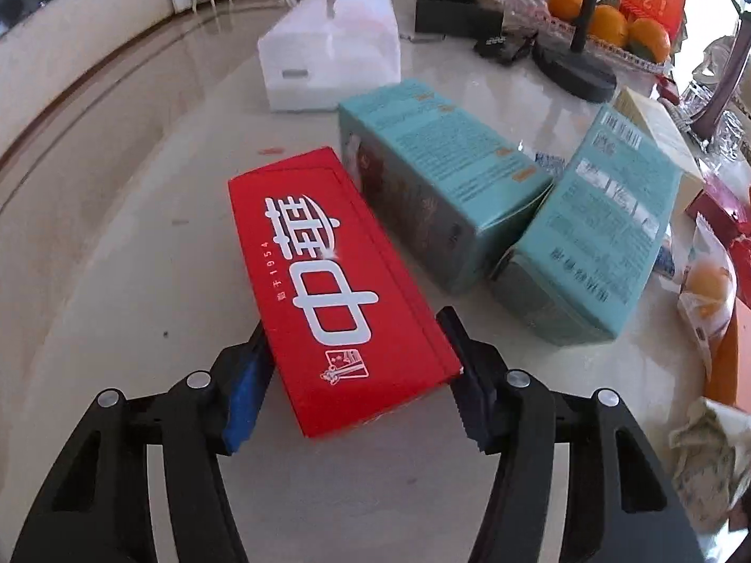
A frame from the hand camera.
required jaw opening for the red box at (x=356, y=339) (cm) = 4.4
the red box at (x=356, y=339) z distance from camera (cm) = 8.4
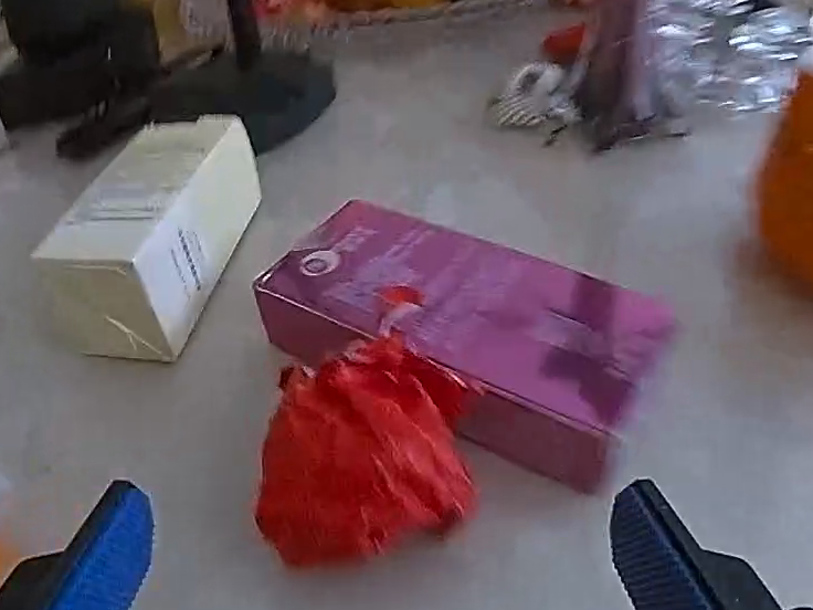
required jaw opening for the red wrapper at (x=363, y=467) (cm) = 4.7
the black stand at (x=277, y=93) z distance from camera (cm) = 35.3
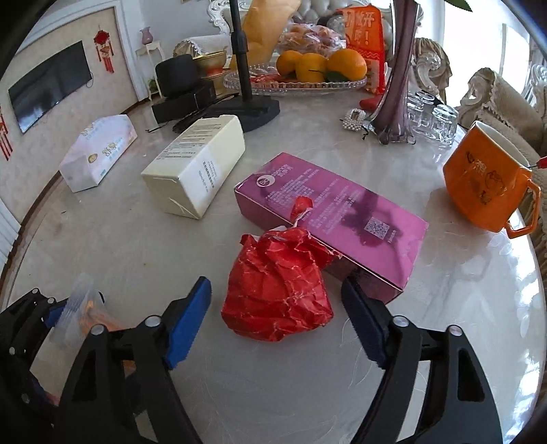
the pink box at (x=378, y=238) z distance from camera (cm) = 10.7
